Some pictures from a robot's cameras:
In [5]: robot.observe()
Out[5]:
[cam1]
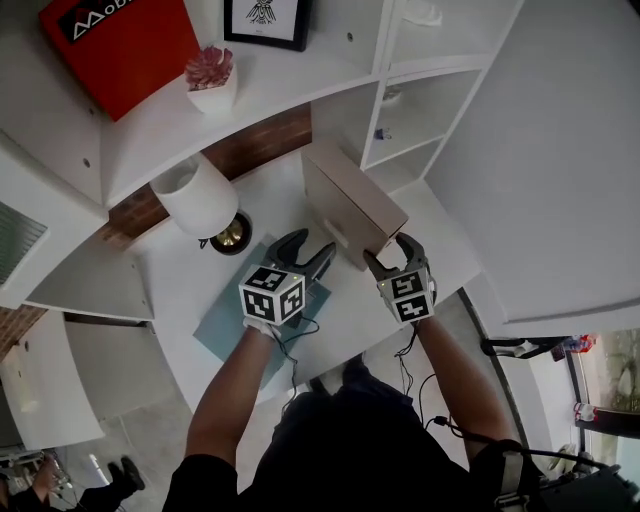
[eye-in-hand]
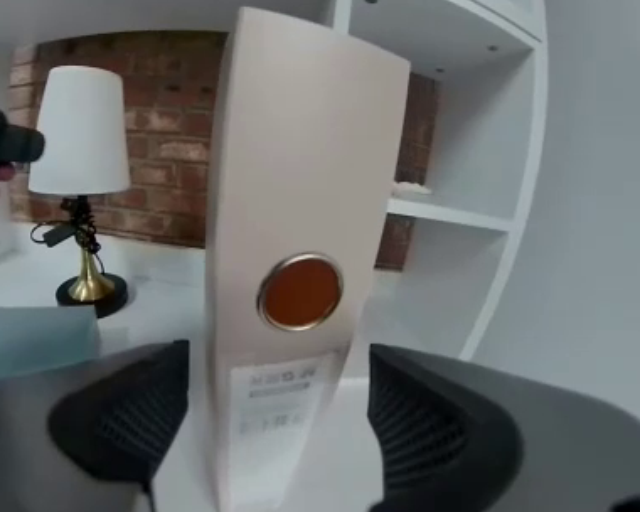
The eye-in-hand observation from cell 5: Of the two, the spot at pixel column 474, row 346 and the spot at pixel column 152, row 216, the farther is the spot at pixel column 152, row 216.
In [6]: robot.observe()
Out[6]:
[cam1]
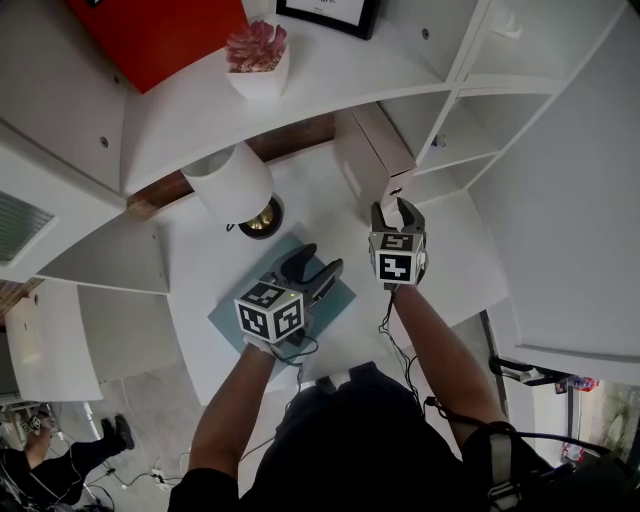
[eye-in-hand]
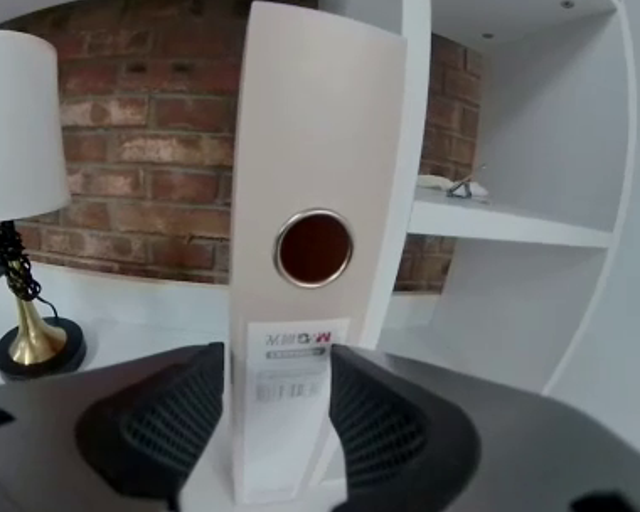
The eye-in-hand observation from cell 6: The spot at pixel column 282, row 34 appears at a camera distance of 5.9 cm.
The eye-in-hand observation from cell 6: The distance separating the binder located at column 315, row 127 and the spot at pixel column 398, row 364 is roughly 8.4 cm.
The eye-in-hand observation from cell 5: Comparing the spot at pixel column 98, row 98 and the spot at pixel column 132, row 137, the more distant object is the spot at pixel column 132, row 137.
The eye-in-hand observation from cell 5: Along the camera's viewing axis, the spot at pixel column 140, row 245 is 43.9 cm out.
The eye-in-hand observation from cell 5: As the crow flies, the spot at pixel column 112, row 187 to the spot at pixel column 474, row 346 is 57.9 cm.
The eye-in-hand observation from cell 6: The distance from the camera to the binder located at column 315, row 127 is 7.3 cm.
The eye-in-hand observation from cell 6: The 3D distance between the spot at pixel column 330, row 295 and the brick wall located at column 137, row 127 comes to 40.8 cm.
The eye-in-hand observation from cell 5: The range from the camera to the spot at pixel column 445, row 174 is 43.4 cm.
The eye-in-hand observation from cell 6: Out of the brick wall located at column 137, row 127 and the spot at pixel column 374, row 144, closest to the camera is the spot at pixel column 374, row 144.
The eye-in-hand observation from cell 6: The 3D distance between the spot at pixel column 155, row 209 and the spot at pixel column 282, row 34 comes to 39.4 cm.
